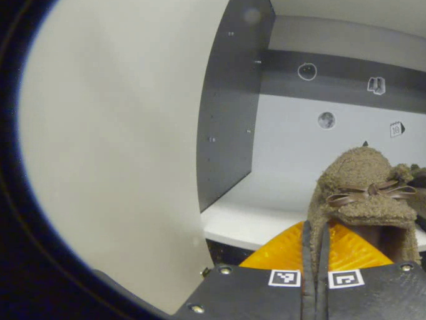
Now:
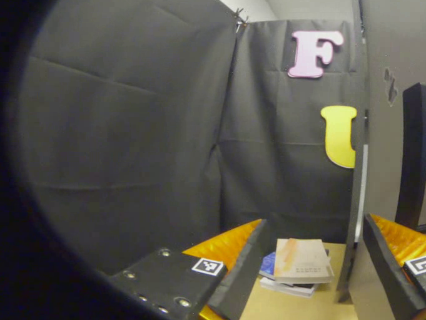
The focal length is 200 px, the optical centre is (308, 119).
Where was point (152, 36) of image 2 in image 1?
out of view
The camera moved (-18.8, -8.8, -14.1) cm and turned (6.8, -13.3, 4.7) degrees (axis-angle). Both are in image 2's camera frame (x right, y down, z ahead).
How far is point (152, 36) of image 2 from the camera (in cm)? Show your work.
In image 1: out of view, so can't triangulate
Estimated depth ≈ 56.1 cm
